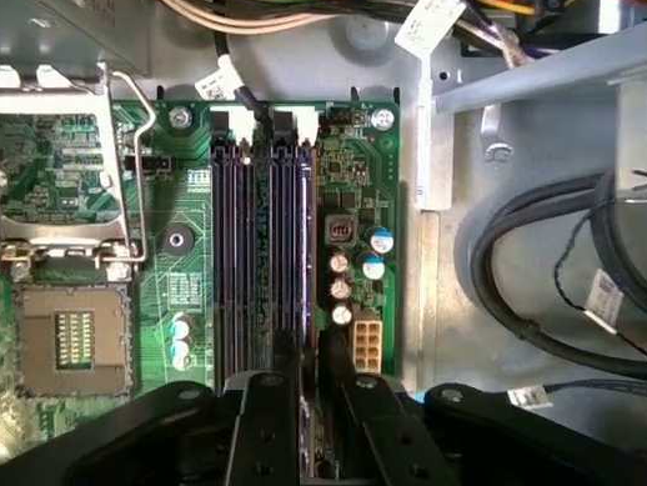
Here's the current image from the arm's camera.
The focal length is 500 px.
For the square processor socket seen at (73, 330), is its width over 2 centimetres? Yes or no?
yes
